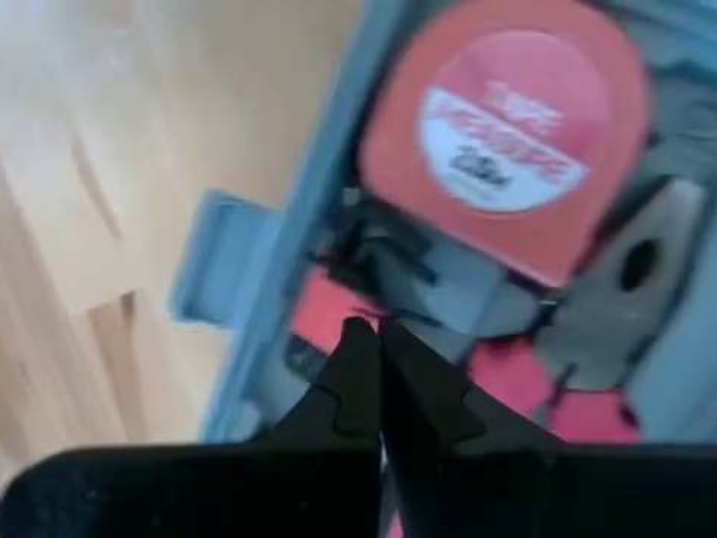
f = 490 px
the surface at [538, 344] camera depth: 12 cm
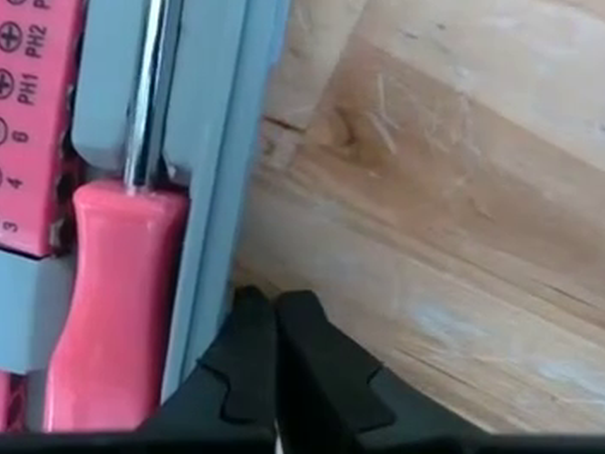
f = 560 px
the surface at [64, 100] camera depth: 9 cm
